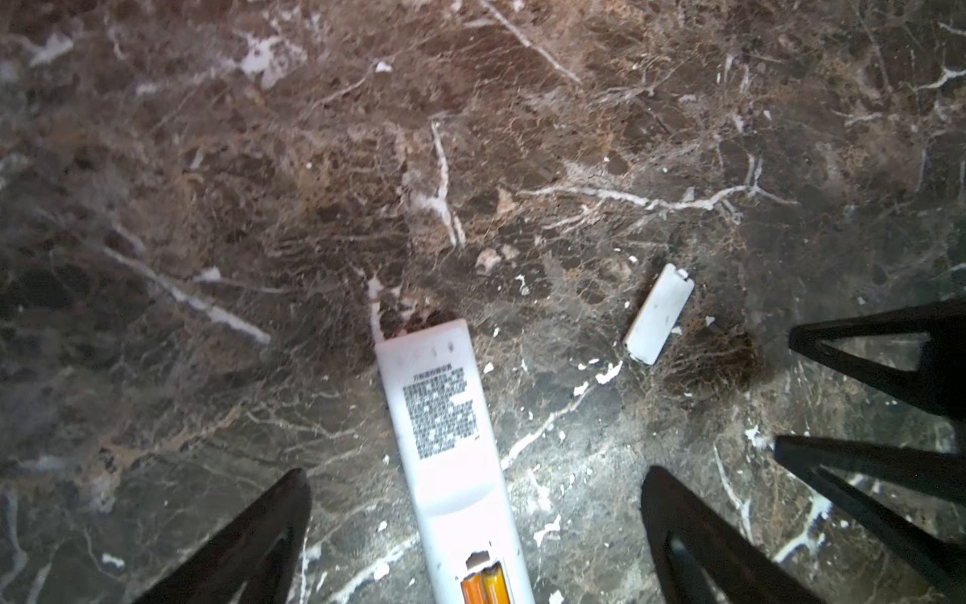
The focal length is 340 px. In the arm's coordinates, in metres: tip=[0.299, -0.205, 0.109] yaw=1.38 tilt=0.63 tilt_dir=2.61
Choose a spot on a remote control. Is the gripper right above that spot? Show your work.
Remote control: at (444, 444)
Spot straight below the gripper: (432, 420)
Error right in the image ≈ 0.005 m
Error up in the image ≈ -0.011 m
Image right, in the arm's axes = (cos(yaw), sin(yaw)) = (cos(1.38), sin(1.38)) = (0.190, 0.982)
Image up, in the arm's axes = (-sin(yaw), cos(yaw)) = (-0.982, 0.190)
Move = error right × image right + error up × image up = 0.005 × (0.190, 0.982) + (-0.011) × (-0.982, 0.190) = (0.012, 0.003) m
Goal = tip + move = (0.299, -0.205) + (0.012, 0.003) = (0.311, -0.202) m
Length of the move = √(0.012² + 0.003²) = 0.012 m
Lined up (within 0.02 m)? 0.012 < 0.02, so yes
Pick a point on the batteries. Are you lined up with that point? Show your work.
Batteries: at (483, 583)
Spot straight below the gripper: (432, 420)
Error right in the image ≈ 0.026 m
Error up in the image ≈ -0.074 m
Image right, in the arm's axes = (cos(yaw), sin(yaw)) = (cos(1.38), sin(1.38)) = (0.190, 0.982)
Image up, in the arm's axes = (-sin(yaw), cos(yaw)) = (-0.982, 0.190)
Move = error right × image right + error up × image up = 0.026 × (0.190, 0.982) + (-0.074) × (-0.982, 0.190) = (0.078, 0.011) m
Goal = tip + move = (0.299, -0.205) + (0.078, 0.011) = (0.377, -0.194) m
Length of the move = √(0.078² + 0.011²) = 0.079 m
Lined up (within 0.02 m)? 0.079 ≥ 0.02, so no
